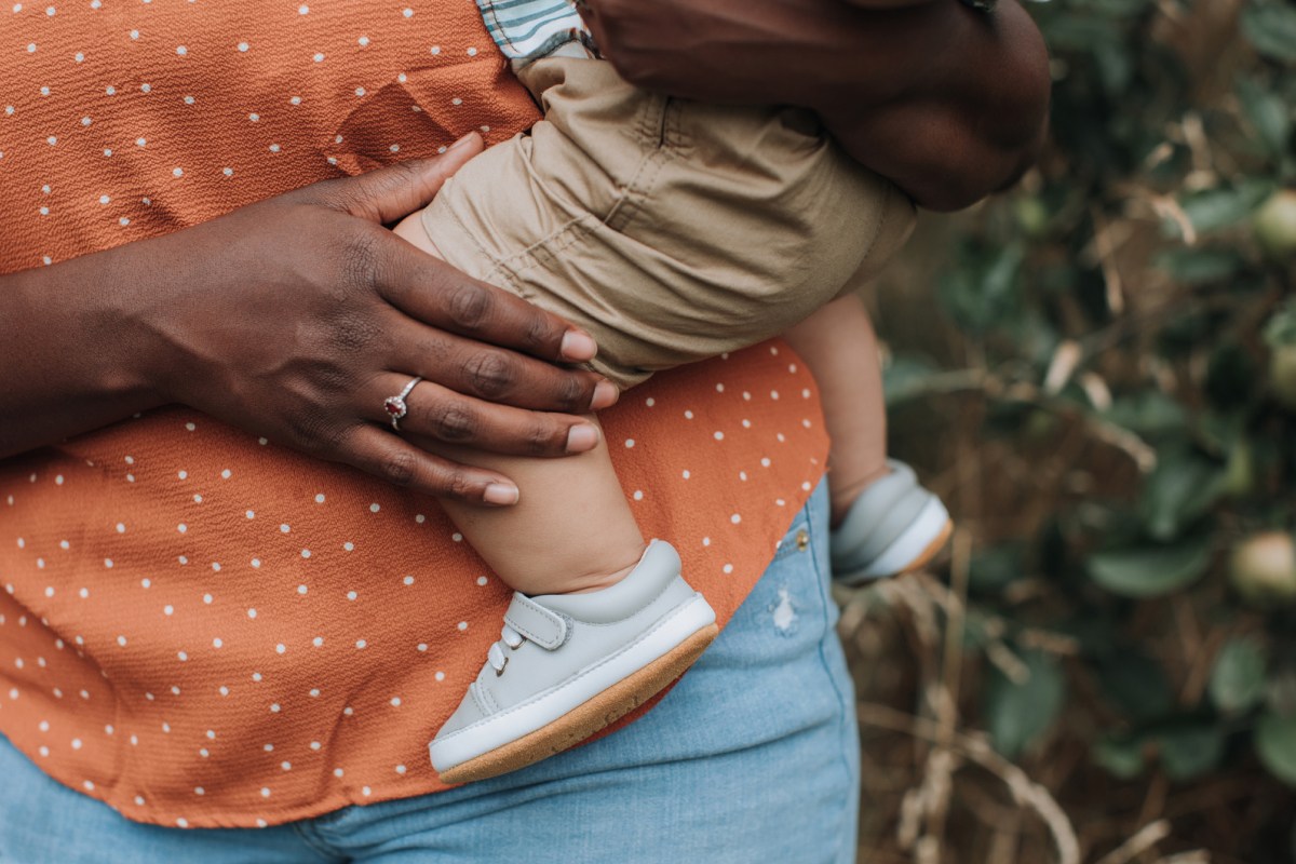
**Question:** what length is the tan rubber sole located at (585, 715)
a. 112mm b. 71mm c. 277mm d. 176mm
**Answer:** a. 112mm

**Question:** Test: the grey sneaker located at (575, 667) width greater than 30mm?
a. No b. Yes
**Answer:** b. Yes

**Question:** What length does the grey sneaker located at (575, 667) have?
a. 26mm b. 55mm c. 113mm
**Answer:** c. 113mm

